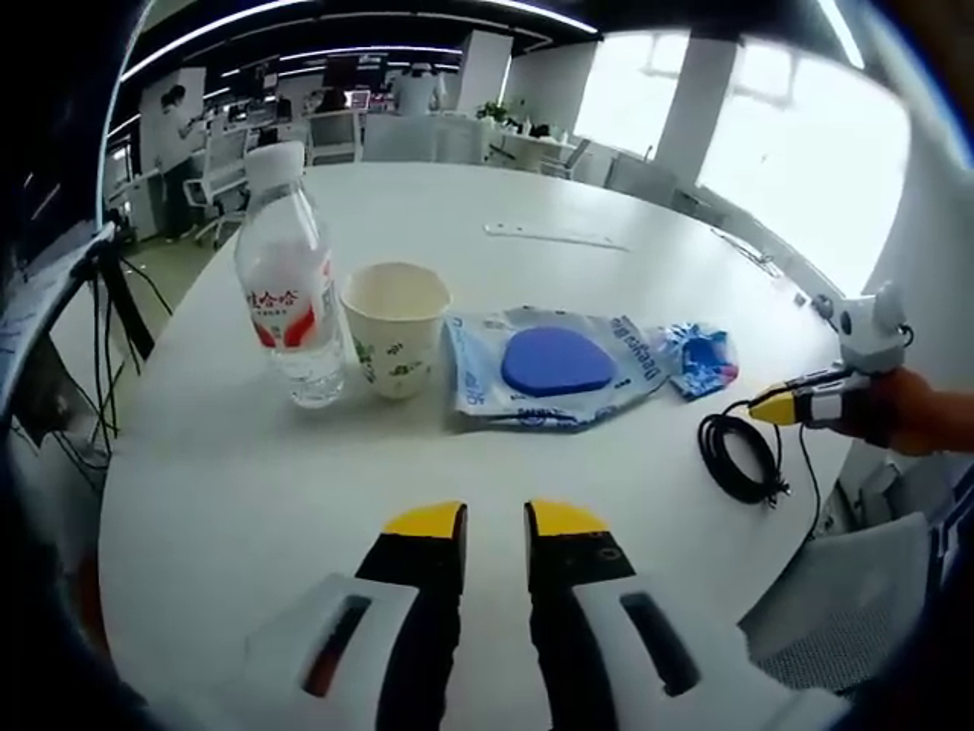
Question: To shift a digital zoom from framing the paper cup located at column 393, row 300 to framing the blue lid located at column 550, row 361, which horizontal direction must the view pan in the image, right or left?
[A] right
[B] left
Answer: A

Question: Would the left-right distance between the blue lid located at column 550, row 361 and the bottle located at column 282, row 255 start shrinking if the blue lid located at column 550, row 361 rolled toward the left of the picture?
[A] yes
[B] no
Answer: A

Question: Suppose a laser rangefinder on the camera measures both. Which reflection returns sooner, the blue lid located at column 550, row 361 or the bottle located at column 282, row 255?
[A] the bottle
[B] the blue lid
Answer: A

Question: A card covers exactly one half of the image, right or left. Which half must it be if the bottle located at column 282, row 255 is hidden?
[A] left
[B] right
Answer: A

Question: A list sorted from nearest to farthest from the camera puts the bottle located at column 282, row 255 before the paper cup located at column 393, row 300. Is that order wrong or correct?
[A] wrong
[B] correct
Answer: B

